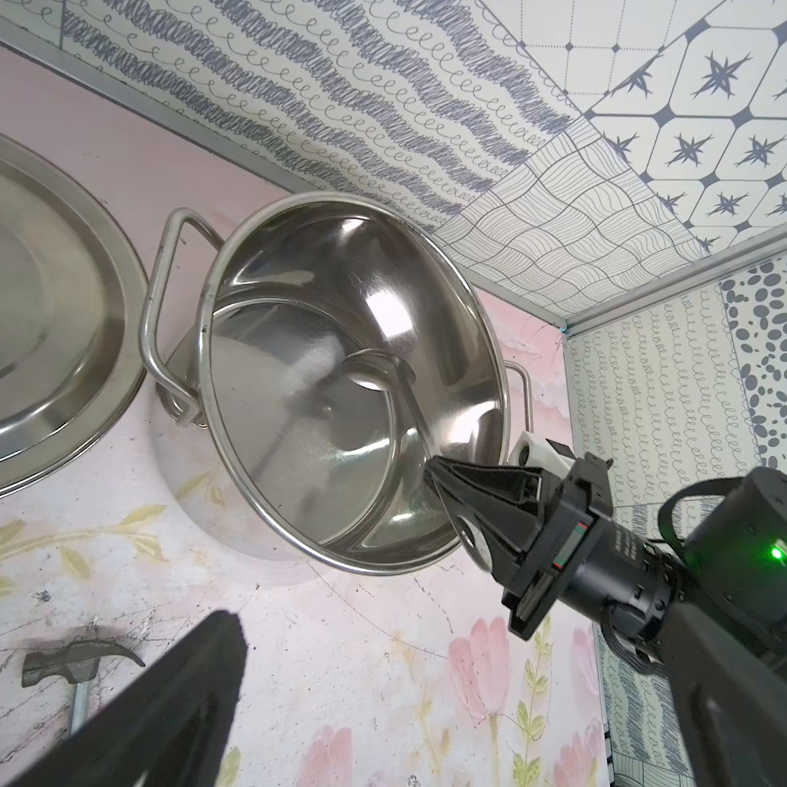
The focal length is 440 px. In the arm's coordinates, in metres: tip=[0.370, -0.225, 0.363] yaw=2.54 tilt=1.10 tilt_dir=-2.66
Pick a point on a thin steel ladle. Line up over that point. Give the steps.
Thin steel ladle: at (414, 410)
Spot straight below the gripper: (141, 614)
Gap right in the picture ≈ 0.205 m
Gap up in the picture ≈ 0.188 m
Picture right, in the arm's axes = (cos(yaw), sin(yaw)) = (cos(2.54), sin(2.54)) = (-0.824, 0.566)
Picture up, in the arm's axes = (-sin(yaw), cos(yaw)) = (-0.566, -0.824)
Move = gap right × picture right + gap up × picture up = 0.205 × (-0.824, 0.566) + 0.188 × (-0.566, -0.824) = (-0.275, -0.039) m
Target = tip + move = (0.370, -0.225) + (-0.275, -0.039) = (0.095, -0.264) m
Distance to move = √((-0.275)² + (-0.039)²) = 0.278 m
Lined up already (within 0.02 m)? 0.278 ≥ 0.02, so no
